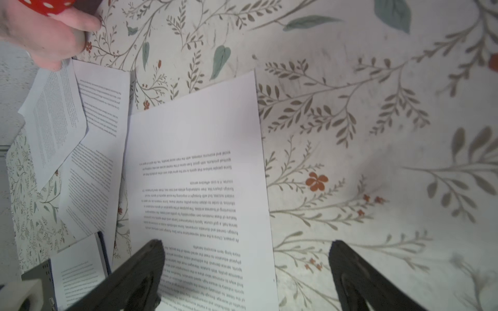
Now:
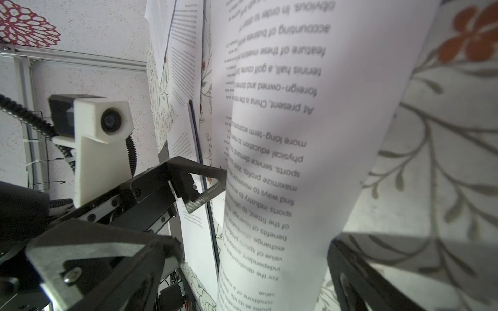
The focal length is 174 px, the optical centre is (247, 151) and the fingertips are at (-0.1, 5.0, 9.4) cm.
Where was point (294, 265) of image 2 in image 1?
out of view
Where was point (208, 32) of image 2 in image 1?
[126, 189]
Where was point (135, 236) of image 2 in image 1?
out of view
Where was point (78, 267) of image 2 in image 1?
out of view
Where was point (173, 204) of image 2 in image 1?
out of view
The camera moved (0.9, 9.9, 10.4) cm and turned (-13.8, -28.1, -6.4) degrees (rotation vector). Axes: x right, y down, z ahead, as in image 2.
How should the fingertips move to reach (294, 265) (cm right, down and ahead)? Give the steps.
Same point in image 1: out of view, so can't triangulate
Depth ≈ 9.6 cm
Right of the camera ≈ 2.6 cm
Down from the camera ≈ 5.9 cm
From the fingertips = (right, down, depth) − fingertips = (2.6, 5.9, 9.6) − (-0.1, 5.0, 9.4) = (2.7, 0.9, 0.2) cm
Between the fingers? maybe
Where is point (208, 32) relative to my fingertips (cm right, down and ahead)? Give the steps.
Same point in image 1: (126, 189)
Lens distortion: small, but non-square pixels can throw off triangulation
Depth ≈ 19.7 cm
Right of the camera ≈ -4.4 cm
Down from the camera ≈ -12.6 cm
From the fingertips = (right, down, depth) − fingertips = (-4.4, -12.6, 19.7) − (-0.1, 5.0, 9.4) = (-4.3, -17.6, 10.3) cm
Between the fingers? no
